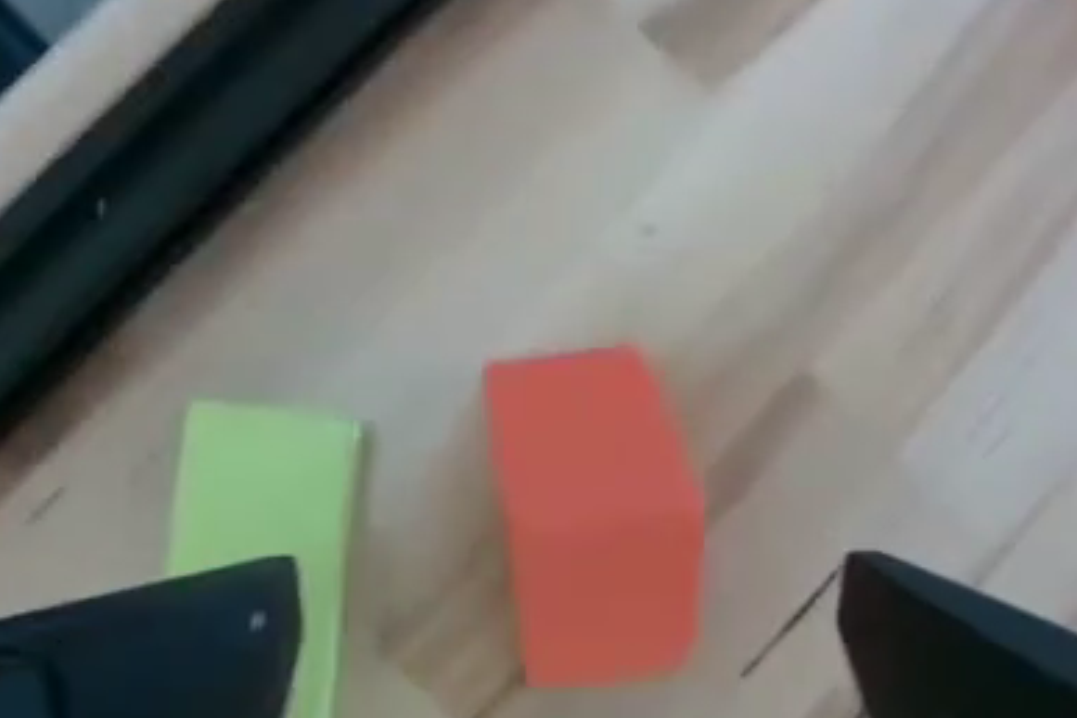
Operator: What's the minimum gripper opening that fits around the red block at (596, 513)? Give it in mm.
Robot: About 31mm, judging by the image.
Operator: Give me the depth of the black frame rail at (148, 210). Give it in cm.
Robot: Its depth is about 14.9cm.
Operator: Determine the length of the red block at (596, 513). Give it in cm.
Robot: Approximately 5.7cm.
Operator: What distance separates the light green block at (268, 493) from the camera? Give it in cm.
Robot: 14.6cm from the camera.
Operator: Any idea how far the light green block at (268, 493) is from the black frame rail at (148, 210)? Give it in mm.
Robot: Just about 51mm.
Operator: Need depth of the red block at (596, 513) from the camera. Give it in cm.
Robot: I'd estimate 14.1cm.
